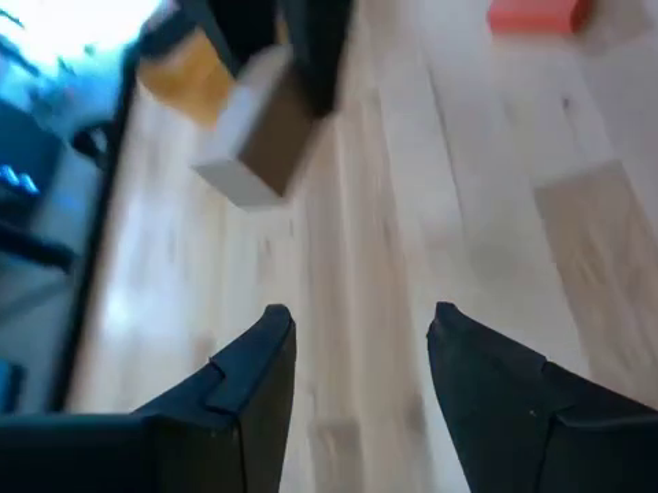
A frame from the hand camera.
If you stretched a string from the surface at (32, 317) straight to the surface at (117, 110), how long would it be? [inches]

105 inches

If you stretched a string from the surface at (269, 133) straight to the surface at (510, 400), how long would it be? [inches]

5 inches

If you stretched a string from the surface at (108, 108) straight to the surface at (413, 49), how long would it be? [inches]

20 inches

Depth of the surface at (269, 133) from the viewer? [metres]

0.16 metres

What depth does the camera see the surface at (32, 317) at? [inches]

107 inches

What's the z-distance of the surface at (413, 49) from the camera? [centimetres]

37 centimetres

